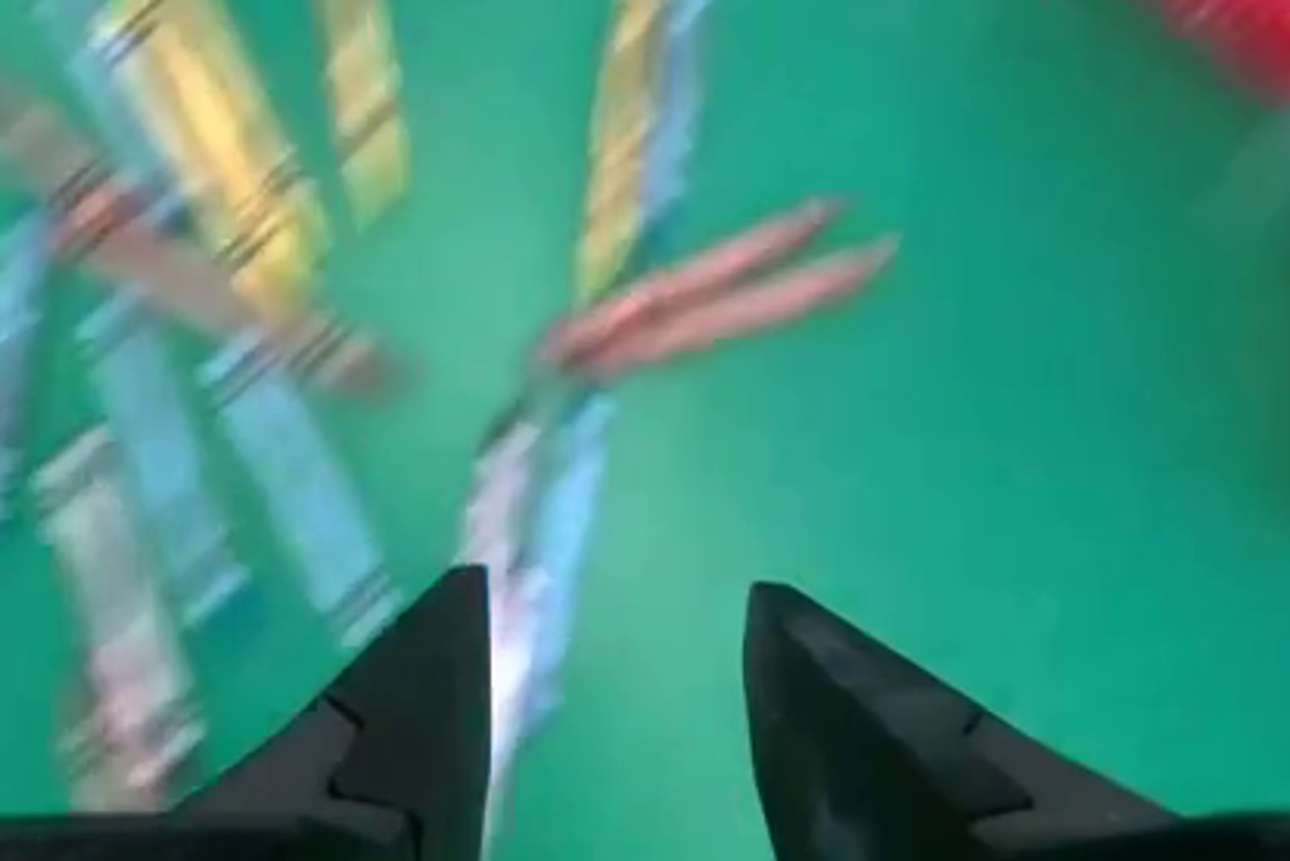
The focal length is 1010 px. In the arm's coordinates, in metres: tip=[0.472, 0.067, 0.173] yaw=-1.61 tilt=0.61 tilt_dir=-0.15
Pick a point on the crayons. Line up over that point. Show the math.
Crayons: pixel (194, 296)
Spot straight below the gripper: (517, 675)
Offset right in the image ≈ -0.085 m
Offset up in the image ≈ 0.094 m
Image right, in the arm's axes = (cos(yaw), sin(yaw)) = (cos(-1.61), sin(-1.61)) = (-0.039, -0.999)
Image up, in the arm's axes = (-sin(yaw), cos(yaw)) = (0.999, -0.039)
Move = offset right * image right + offset up * image up = -0.085 * (-0.039, -0.999) + 0.094 * (0.999, -0.039) = (0.097, 0.081) m
New position = tip + move = (0.472, 0.067) + (0.097, 0.081) = (0.569, 0.148) m
Length of the move = sqrt(0.097^2 + 0.081^2) = 0.126 m
Already lined up (within 0.02 m)? 0.126 >= 0.02, so no
